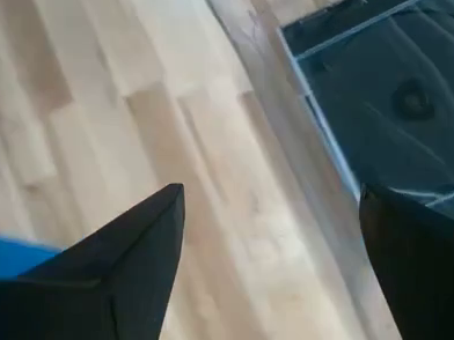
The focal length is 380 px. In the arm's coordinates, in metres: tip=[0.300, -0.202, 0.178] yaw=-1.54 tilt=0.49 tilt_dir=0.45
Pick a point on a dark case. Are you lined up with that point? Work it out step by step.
Dark case: pixel (429, 108)
Where the gripper would land: (301, 177)
Offset right in the image: about 0.087 m
Offset up in the image: about 0.048 m
Image right, in the arm's axes = (cos(yaw), sin(yaw)) = (cos(-1.54), sin(-1.54)) = (0.031, -1.000)
Image up, in the arm's axes = (-sin(yaw), cos(yaw)) = (1.000, 0.031)
Move = offset right * image right + offset up * image up = 0.087 * (0.031, -1.000) + 0.048 * (1.000, 0.031) = (0.051, -0.086) m
New position = tip + move = (0.300, -0.202) + (0.051, -0.086) = (0.351, -0.288) m
Length of the move = sqrt(0.051^2 + (-0.086)^2) = 0.100 m
Lined up (within 0.02 m)? 0.100 >= 0.02, so no
